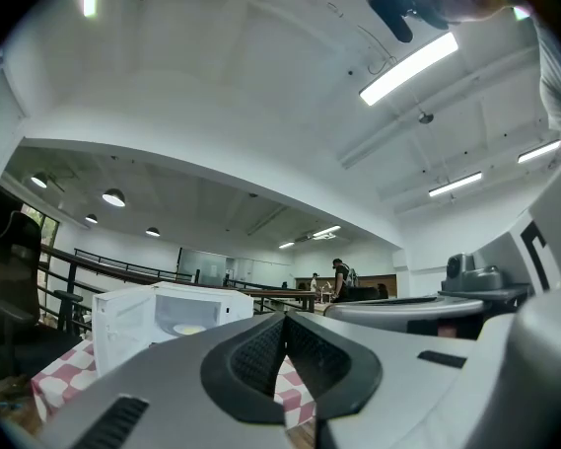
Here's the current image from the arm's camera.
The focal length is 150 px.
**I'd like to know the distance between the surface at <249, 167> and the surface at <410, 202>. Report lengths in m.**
Roughly 4.47 meters.

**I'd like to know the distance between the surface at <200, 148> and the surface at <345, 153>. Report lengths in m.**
Roughly 2.62 meters.

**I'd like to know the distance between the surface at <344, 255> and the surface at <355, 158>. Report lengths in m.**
Roughly 3.81 meters.

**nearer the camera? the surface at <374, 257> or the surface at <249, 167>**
the surface at <249, 167>

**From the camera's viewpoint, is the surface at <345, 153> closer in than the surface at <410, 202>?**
Yep

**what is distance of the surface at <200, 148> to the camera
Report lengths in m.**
1.49 meters or so.

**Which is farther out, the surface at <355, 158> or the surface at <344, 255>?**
The surface at <344, 255>, by depth.

